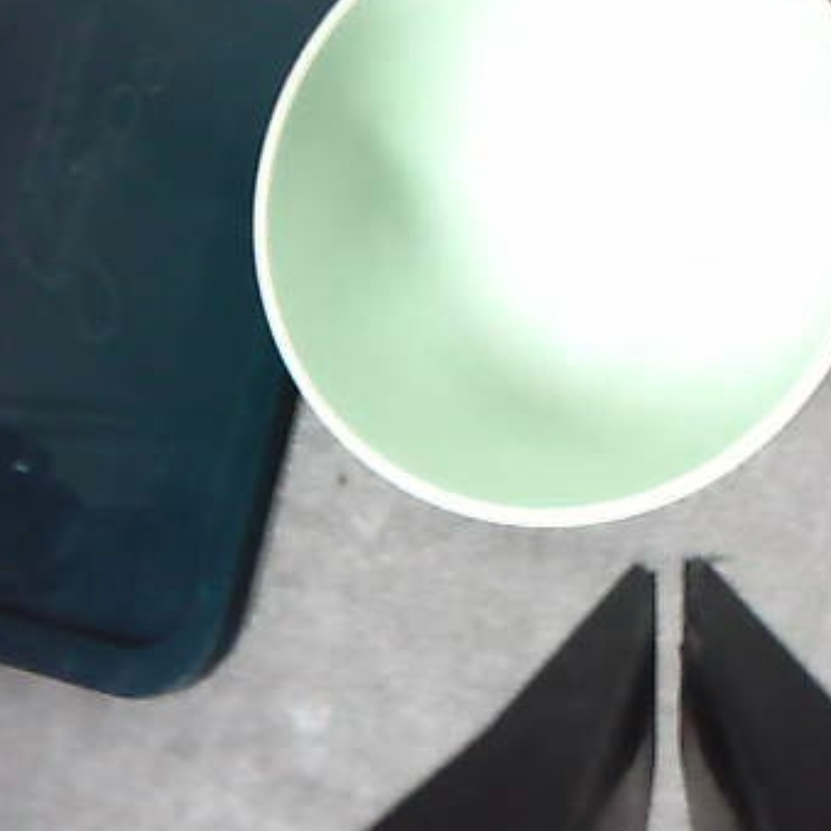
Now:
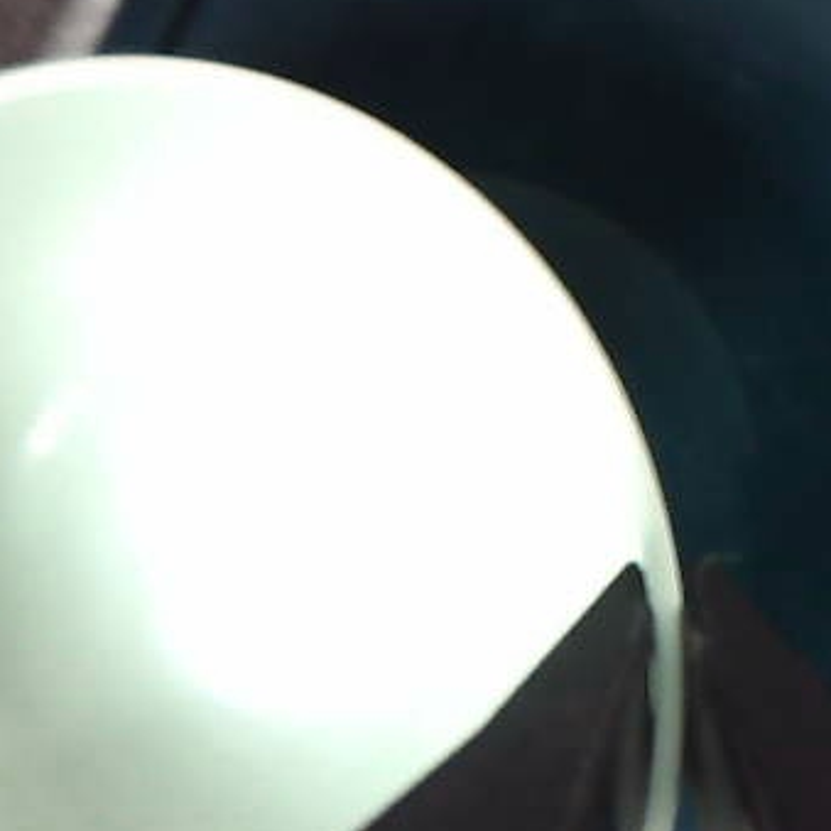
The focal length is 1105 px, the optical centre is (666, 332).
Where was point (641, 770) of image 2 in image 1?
on the gripper
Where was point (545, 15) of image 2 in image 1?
out of view
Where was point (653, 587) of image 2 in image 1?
moved
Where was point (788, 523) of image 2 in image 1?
[270, 35]
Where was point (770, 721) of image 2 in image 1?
on the gripper
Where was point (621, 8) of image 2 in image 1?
out of view
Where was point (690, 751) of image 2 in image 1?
on the gripper
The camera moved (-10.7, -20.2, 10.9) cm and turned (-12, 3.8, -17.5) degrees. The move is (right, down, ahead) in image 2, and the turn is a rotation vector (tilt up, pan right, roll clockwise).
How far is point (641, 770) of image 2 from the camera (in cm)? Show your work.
Match in image 1: it moves with the camera, so can't triangulate
Estimated depth ≈ 10.2 cm
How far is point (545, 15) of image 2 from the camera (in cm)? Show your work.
Match in image 1: out of view, so can't triangulate
Estimated depth ≈ 16.9 cm
